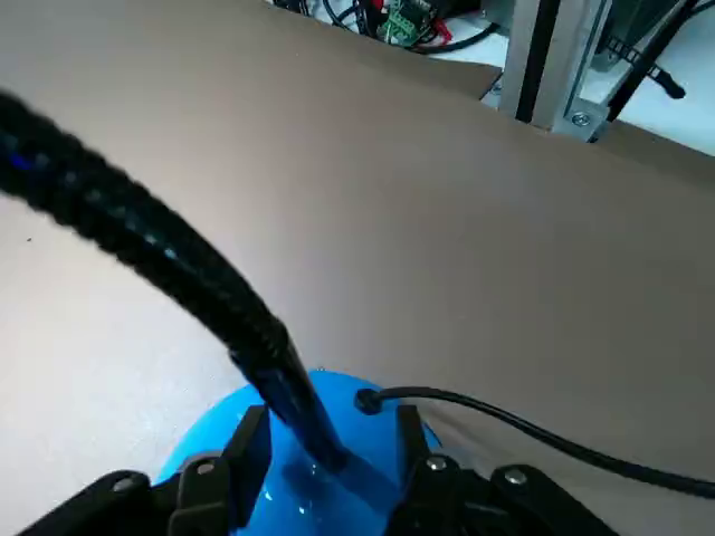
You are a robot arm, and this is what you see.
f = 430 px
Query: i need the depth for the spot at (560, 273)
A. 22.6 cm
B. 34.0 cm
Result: A. 22.6 cm
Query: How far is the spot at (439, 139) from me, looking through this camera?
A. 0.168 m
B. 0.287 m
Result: B. 0.287 m
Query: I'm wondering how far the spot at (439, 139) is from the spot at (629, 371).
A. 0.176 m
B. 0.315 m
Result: A. 0.176 m
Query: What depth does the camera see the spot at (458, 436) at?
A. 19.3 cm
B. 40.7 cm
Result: A. 19.3 cm
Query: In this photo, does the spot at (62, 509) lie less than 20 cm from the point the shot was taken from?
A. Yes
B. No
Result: A. Yes
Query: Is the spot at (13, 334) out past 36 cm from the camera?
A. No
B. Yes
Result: A. No
